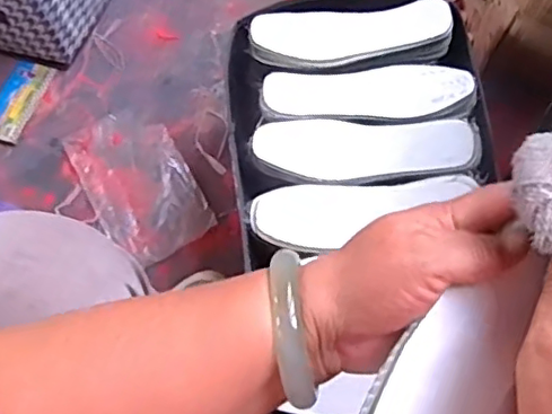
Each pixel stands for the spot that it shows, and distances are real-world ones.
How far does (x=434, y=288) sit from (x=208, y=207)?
0.613 meters

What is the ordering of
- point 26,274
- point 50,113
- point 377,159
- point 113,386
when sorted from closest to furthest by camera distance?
point 113,386 → point 26,274 → point 377,159 → point 50,113

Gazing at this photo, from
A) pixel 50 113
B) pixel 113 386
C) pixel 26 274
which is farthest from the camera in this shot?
pixel 50 113

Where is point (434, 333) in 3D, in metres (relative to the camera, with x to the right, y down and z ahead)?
(0.075, 0.060, 0.308)

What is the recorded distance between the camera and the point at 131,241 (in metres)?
0.874

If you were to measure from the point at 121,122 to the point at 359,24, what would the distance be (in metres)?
0.365

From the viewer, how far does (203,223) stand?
876mm

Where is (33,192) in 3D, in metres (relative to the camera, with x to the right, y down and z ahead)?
(-0.312, -0.022, 0.909)

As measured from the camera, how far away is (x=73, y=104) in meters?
0.950

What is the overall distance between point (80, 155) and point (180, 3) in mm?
276

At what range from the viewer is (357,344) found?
314 millimetres

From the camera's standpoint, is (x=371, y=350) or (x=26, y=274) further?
(x=26, y=274)

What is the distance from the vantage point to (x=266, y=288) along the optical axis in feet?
1.044

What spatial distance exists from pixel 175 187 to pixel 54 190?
0.156 m

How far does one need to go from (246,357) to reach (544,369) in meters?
0.129

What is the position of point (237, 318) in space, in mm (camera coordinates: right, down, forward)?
(-16, 50, 310)

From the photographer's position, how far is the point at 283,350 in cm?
30.8

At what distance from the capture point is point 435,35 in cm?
73.9

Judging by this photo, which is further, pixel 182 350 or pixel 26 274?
pixel 26 274

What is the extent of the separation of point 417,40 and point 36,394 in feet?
1.909

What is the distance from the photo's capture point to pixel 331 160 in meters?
0.690

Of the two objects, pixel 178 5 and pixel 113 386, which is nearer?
pixel 113 386

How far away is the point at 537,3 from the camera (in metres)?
0.682
